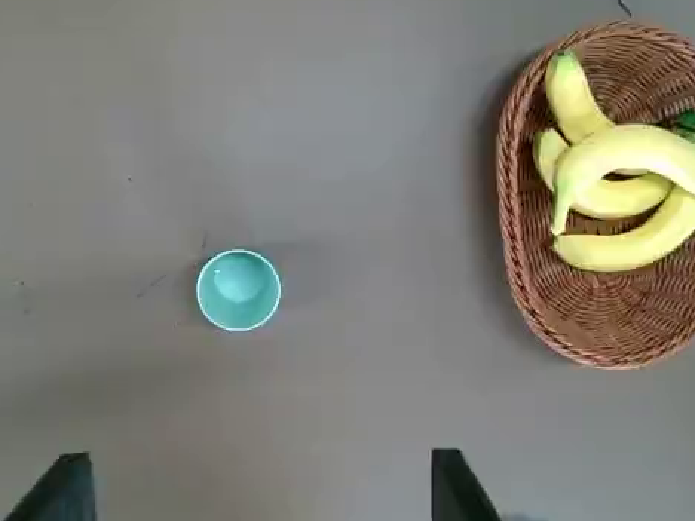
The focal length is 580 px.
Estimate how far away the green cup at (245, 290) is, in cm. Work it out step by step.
Physical span ~ 8.7 cm
Edge pixels: (196, 290), (279, 290)
Apparent span = 279 - 196 = 83 px
Distance from the camera = focal length * physical span / apparent span = 580 * 8.7 / 83 = 60.8 cm
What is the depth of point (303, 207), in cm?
61.4
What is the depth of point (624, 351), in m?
0.60
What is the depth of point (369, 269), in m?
0.63
